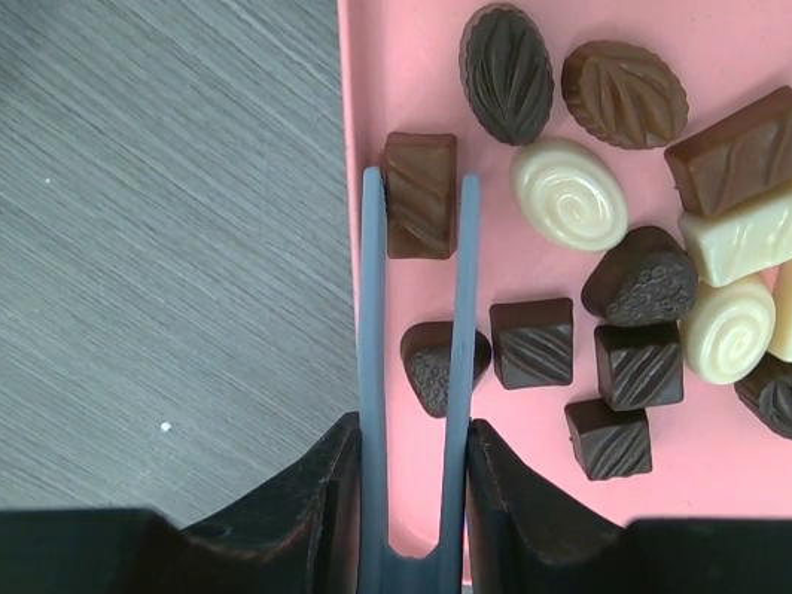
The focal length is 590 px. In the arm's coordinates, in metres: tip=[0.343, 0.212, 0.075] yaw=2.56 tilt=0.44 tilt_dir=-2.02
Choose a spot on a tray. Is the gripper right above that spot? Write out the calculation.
Tray: pixel (734, 51)
Going straight down, the gripper lands at: (425, 367)
Gap right in the image: about 0.079 m
Gap up in the image: about 0.089 m
Image right, in the arm's axes = (cos(yaw), sin(yaw)) = (cos(2.56), sin(2.56)) = (-0.836, 0.549)
Image up, in the arm's axes = (-sin(yaw), cos(yaw)) = (-0.549, -0.836)
Move = gap right * image right + gap up * image up = 0.079 * (-0.836, 0.549) + 0.089 * (-0.549, -0.836) = (-0.115, -0.031) m
Goal = tip + move = (0.343, 0.212) + (-0.115, -0.031) = (0.228, 0.181) m
Distance to move = sqrt((-0.115)^2 + (-0.031)^2) = 0.119 m
Lined up (within 0.02 m)? 0.119 >= 0.02, so no
